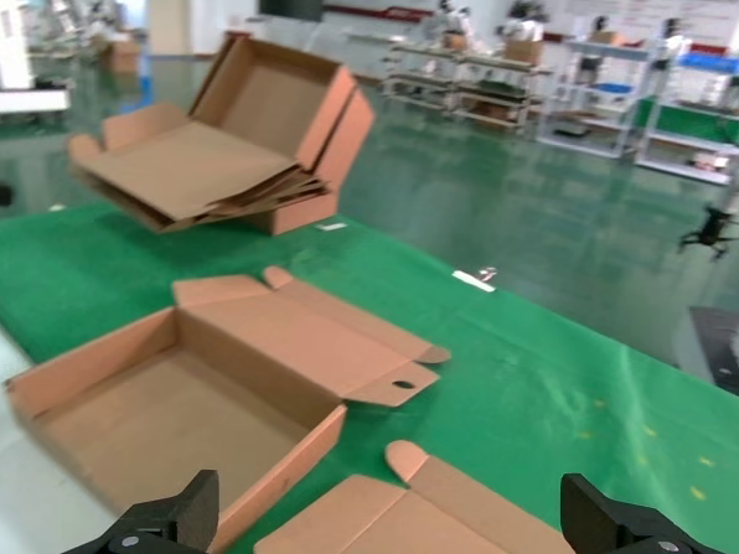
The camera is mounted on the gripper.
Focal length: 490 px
In this image, the depth of the spot at [66, 41] is roughly 5377 mm.
The spot at [355, 524] is at a depth of 388 mm.
The camera sees the spot at [538, 414] at a depth of 548 mm.
Seen from the camera, the spot at [570, 83] lies at a depth of 5169 mm.
The spot at [153, 495] is at a depth of 403 mm.
The spot at [41, 379] is at a depth of 448 mm.
The spot at [563, 462] lies at a distance from the spot at [41, 379] of about 514 mm.
